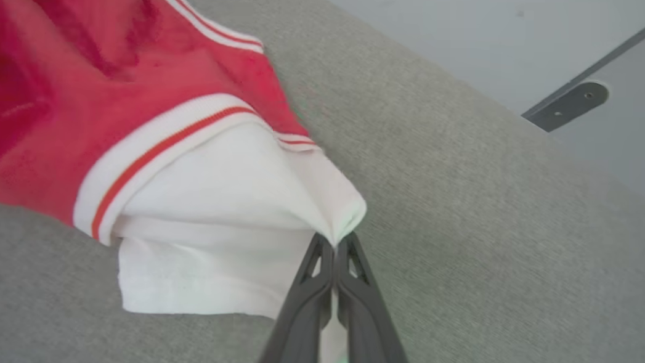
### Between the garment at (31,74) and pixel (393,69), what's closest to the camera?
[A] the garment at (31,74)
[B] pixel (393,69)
A

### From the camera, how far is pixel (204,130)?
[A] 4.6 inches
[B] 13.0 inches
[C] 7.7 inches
A

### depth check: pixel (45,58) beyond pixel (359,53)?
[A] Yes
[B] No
B

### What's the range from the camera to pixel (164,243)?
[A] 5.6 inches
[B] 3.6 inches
A

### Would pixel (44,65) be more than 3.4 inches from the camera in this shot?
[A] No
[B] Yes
B

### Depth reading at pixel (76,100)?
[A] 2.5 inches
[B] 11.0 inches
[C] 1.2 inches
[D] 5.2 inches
D

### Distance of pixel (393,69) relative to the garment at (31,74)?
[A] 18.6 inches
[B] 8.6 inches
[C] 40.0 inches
B

